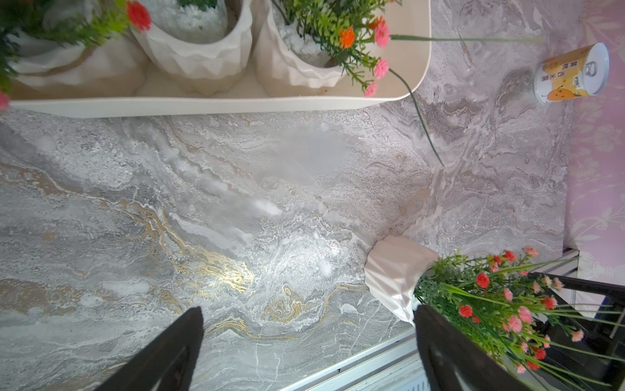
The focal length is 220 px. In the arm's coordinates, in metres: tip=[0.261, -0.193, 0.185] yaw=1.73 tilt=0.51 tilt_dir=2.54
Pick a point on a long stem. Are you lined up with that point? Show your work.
Long stem: at (430, 144)
Where the gripper would land: (256, 223)
Gap right in the picture ≈ 0.260 m
Gap up in the picture ≈ 0.091 m
Picture right, in the arm's axes = (cos(yaw), sin(yaw)) = (cos(1.73), sin(1.73)) = (-0.159, 0.987)
Picture up, in the arm's axes = (-sin(yaw), cos(yaw)) = (-0.987, -0.159)
Move = gap right × picture right + gap up × picture up = 0.260 × (-0.159, 0.987) + 0.091 × (-0.987, -0.159) = (-0.131, 0.242) m
Goal = tip + move = (0.261, -0.193) + (-0.131, 0.242) = (0.130, 0.049) m
Distance to move = √((-0.131)² + 0.242²) = 0.275 m
Lined up (within 0.02 m)? 0.275 ≥ 0.02, so no
